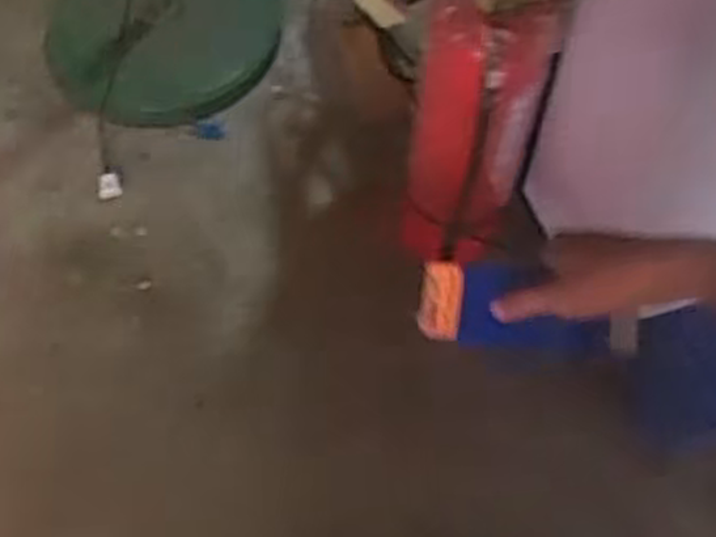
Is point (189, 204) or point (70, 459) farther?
point (189, 204)

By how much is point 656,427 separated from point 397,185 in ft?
2.08

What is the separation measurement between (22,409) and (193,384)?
10.96 inches

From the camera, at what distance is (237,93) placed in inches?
78.12

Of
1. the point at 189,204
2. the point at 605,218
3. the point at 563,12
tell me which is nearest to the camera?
the point at 563,12

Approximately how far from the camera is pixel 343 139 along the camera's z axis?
6.339 ft

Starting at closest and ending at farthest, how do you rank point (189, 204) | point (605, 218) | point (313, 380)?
point (605, 218), point (313, 380), point (189, 204)

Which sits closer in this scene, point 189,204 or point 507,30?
point 507,30

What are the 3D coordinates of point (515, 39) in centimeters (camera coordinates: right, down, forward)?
(19.7, -28.6, 128.3)

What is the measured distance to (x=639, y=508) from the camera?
5.117 ft

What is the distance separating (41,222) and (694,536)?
3.992 feet

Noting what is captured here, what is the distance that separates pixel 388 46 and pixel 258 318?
2.071ft

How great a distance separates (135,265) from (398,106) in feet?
1.96

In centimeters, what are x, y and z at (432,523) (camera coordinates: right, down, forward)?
(11.1, 37.9, 151.6)

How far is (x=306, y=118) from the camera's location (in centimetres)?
194.3

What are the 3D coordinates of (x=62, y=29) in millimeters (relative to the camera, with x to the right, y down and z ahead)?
(-546, -441, 1870)

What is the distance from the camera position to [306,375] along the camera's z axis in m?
1.66

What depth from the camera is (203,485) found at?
1.53m

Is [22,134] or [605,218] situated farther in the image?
[22,134]

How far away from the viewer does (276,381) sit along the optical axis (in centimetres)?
164.0

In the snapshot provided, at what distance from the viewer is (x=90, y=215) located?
1.83 meters

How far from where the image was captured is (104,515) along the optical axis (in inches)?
60.11

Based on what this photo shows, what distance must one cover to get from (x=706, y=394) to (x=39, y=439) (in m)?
1.05
